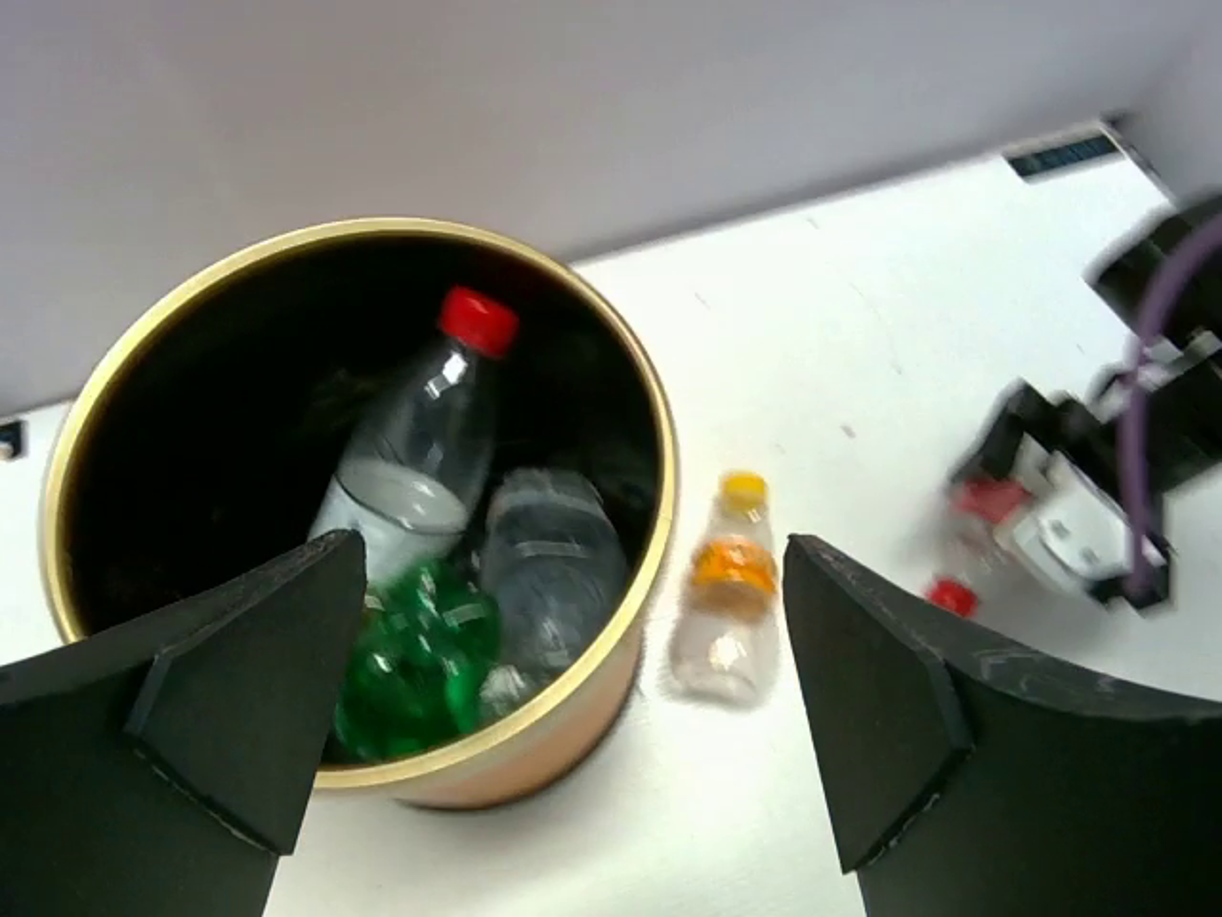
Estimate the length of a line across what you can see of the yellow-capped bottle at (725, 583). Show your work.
Physical size: about 14.9 cm
Endpoints: (722, 699), (728, 474)
Size in pixels = sqrt((728 - 722)^2 + (699 - 474)^2) = 225 px
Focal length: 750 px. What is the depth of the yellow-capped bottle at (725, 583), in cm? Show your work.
Distance = focal length * physical size / size in pixels = 750 * 14.9 / 225 = 49.7 cm
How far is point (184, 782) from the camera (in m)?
0.088
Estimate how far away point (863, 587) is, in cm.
10.9
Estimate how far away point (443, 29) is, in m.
0.429
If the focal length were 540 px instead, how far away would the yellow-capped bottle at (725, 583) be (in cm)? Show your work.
Distance = focal length * physical size / size in pixels = 540 * 14.9 / 225 = 35.8 cm
